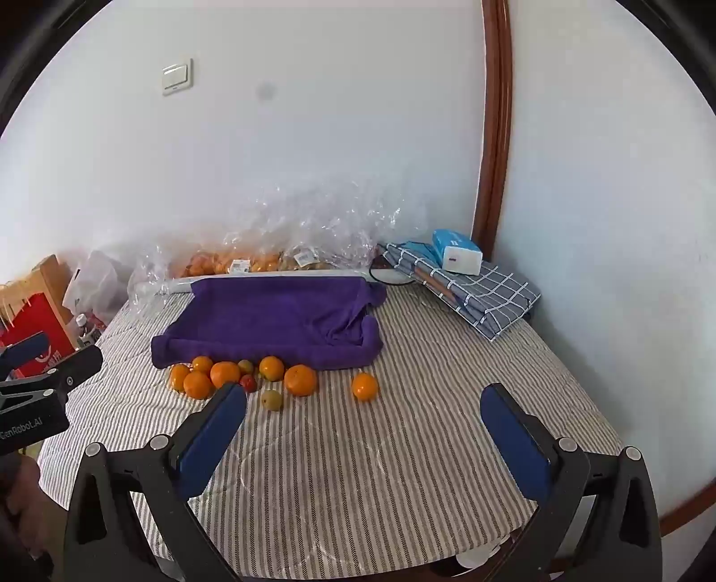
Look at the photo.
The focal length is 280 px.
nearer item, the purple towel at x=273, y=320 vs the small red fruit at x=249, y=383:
The small red fruit
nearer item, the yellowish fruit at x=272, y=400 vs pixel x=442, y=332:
The yellowish fruit at x=272, y=400
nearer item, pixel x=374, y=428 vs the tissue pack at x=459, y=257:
Pixel x=374, y=428
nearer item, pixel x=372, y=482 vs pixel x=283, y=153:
Pixel x=372, y=482
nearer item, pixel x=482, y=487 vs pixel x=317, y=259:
Pixel x=482, y=487
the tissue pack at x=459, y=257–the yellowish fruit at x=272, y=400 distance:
454mm
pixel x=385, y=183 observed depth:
644mm
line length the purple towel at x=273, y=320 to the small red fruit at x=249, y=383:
153mm
